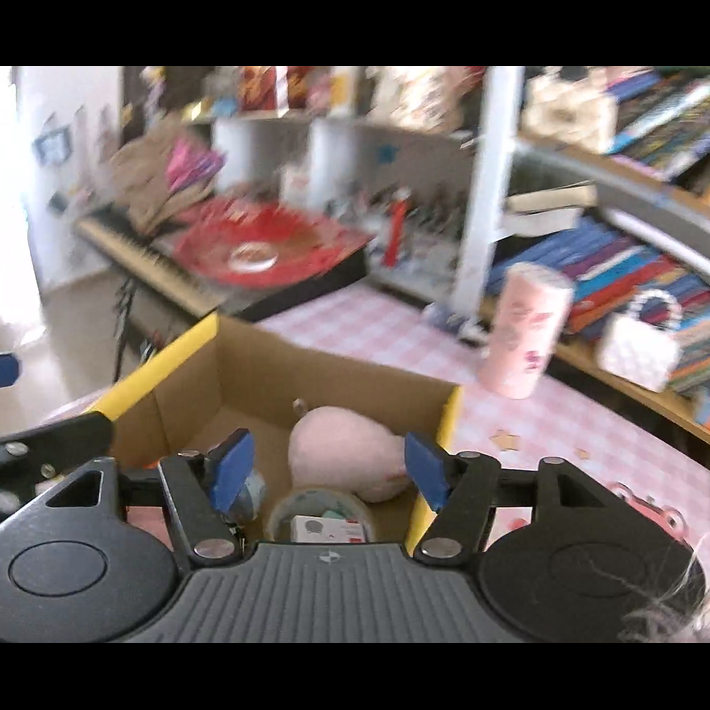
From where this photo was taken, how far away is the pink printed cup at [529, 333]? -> around 17 inches
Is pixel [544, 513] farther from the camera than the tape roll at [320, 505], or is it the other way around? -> the tape roll at [320, 505]
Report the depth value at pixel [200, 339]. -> around 13 inches
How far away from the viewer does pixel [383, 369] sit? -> around 12 inches
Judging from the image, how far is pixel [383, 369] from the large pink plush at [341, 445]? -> around 3 inches
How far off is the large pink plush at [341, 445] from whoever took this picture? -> around 12 inches
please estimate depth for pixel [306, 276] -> around 24 inches
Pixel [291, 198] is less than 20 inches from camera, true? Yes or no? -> no
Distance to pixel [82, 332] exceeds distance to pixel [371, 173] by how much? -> around 32 inches
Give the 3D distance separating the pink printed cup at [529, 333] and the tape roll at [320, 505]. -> around 12 inches
